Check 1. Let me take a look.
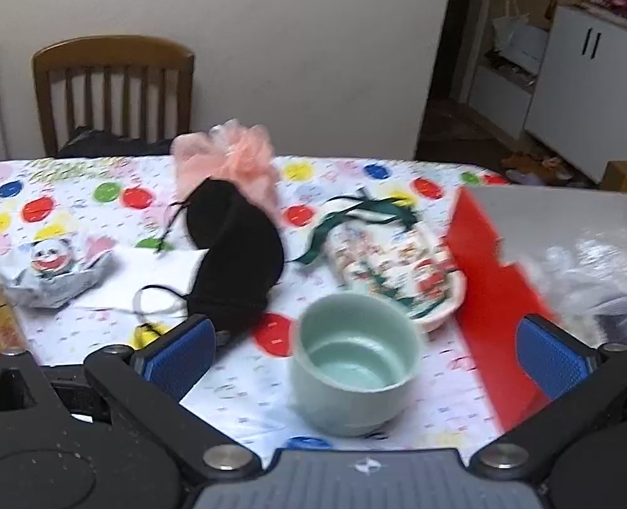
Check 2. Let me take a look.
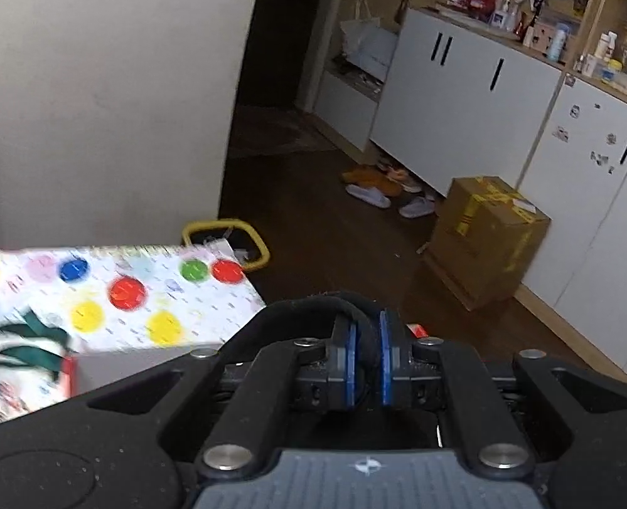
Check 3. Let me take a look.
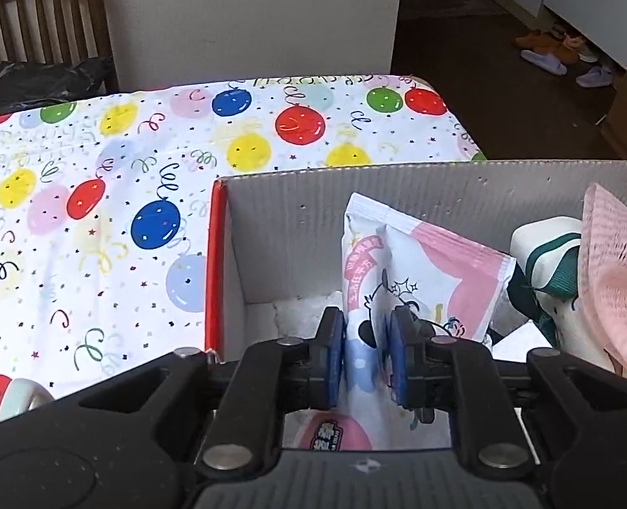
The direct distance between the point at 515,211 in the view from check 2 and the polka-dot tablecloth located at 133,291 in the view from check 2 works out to 154.2 cm.
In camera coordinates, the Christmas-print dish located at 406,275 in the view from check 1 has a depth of 45.4 cm.
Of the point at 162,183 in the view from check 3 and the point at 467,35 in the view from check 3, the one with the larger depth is the point at 467,35 in the view from check 3.
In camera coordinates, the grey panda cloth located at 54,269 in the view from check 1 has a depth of 38.8 cm.
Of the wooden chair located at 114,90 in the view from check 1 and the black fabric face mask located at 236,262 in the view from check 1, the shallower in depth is the black fabric face mask.
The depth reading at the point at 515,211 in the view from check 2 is 167.6 cm.
